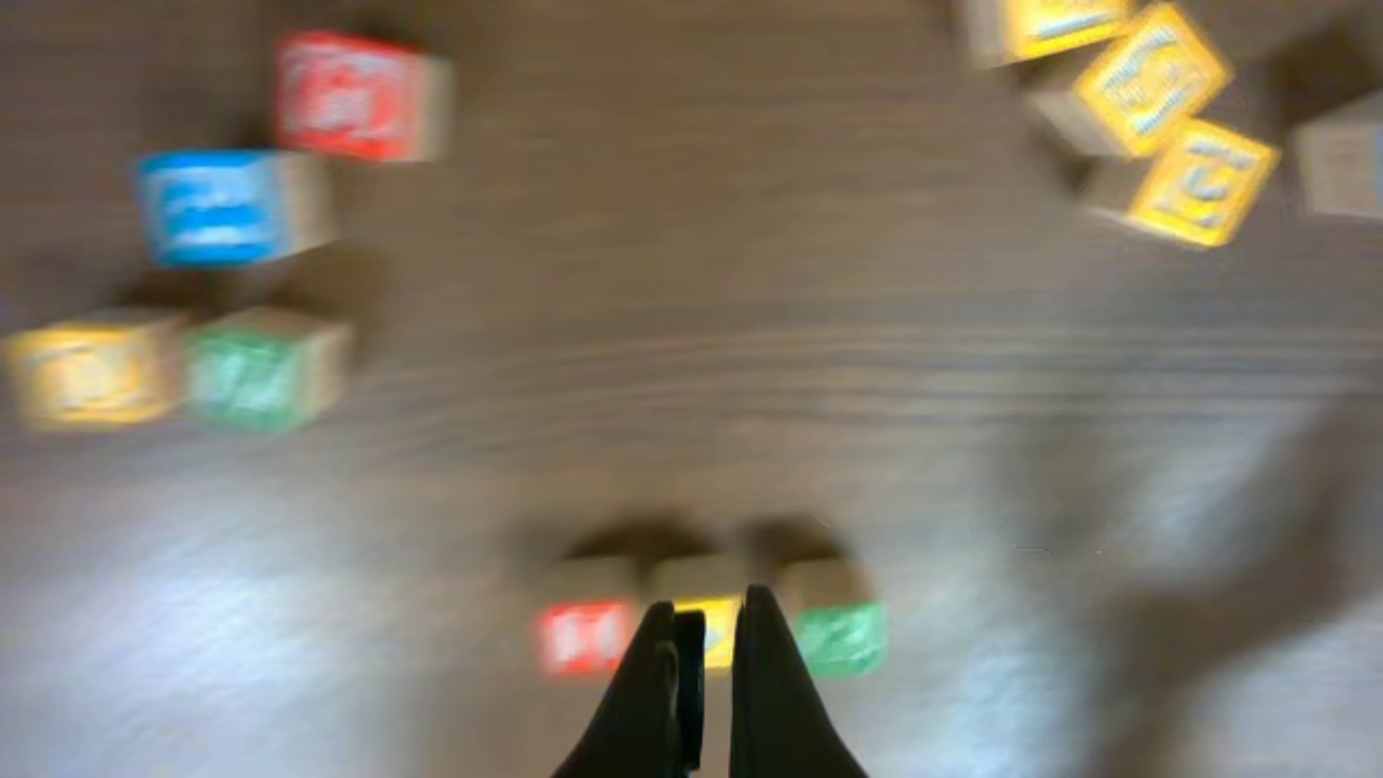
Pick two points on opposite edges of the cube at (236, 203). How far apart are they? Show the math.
Physical size ≈ 3.2 cm
Edge pixels: (236, 152), (236, 264)
Size in pixels = 264 - 152 = 112 px
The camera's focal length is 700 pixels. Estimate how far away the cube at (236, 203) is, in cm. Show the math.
Distance = focal length · physical size / size in pixels = 700 · 3.2 / 112 = 20.0 cm
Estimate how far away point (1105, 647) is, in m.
0.301
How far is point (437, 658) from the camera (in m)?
0.296
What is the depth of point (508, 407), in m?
0.258
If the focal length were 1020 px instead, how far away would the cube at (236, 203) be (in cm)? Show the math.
Distance = focal length · physical size / size in pixels = 1020 · 3.2 / 112 = 29.1 cm
